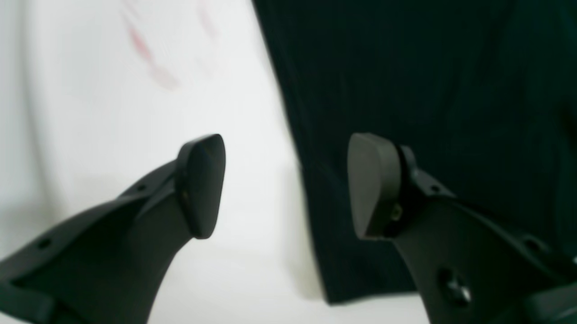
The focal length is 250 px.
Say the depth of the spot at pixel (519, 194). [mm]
Its depth is about 195 millimeters.
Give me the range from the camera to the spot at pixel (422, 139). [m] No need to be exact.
About 0.21 meters from the camera.
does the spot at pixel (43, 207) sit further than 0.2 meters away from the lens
Yes
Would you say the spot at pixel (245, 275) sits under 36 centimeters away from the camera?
Yes
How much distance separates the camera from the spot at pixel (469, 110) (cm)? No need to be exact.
The camera is 20 centimeters from the spot at pixel (469, 110).
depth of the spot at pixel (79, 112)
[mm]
The spot at pixel (79, 112) sits about 287 millimeters away.
